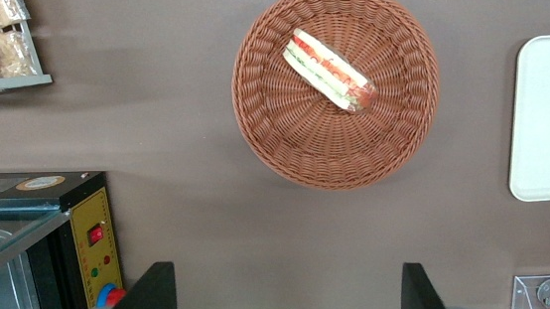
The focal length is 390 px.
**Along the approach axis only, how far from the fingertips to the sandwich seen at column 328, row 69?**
The sandwich seen at column 328, row 69 lies ahead of the gripper tips, along the gripper axis, by 0.350 metres.

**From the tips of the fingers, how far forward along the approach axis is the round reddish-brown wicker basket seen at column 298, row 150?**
The round reddish-brown wicker basket seen at column 298, row 150 lies ahead of the gripper tips, along the gripper axis, by 0.444 metres.

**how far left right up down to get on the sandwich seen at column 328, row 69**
The horizontal and vertical correction to target the sandwich seen at column 328, row 69 is 0.024 metres to the right and 0.093 metres up.

